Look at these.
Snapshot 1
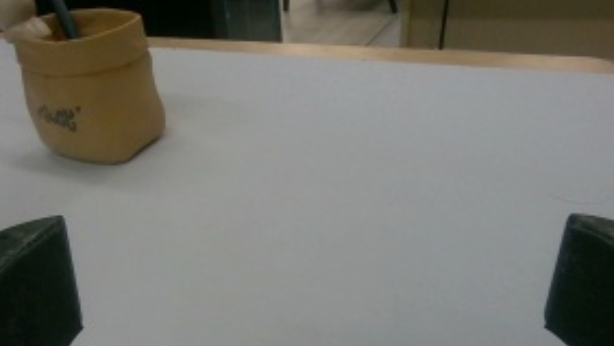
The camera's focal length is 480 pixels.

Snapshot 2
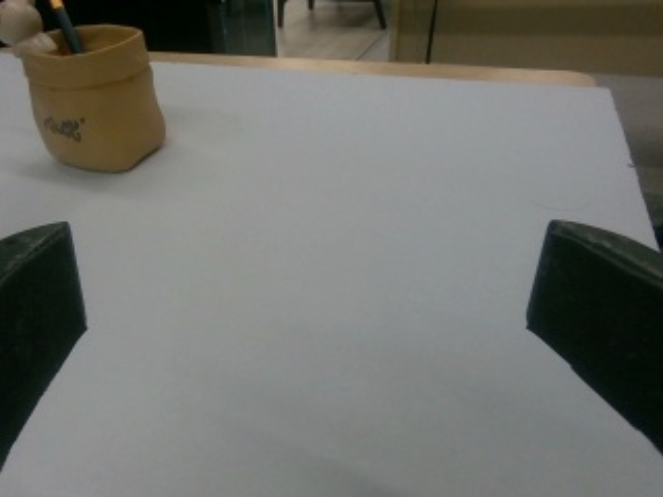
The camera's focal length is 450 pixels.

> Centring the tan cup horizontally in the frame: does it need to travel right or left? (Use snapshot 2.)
right
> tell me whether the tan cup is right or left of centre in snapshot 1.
left
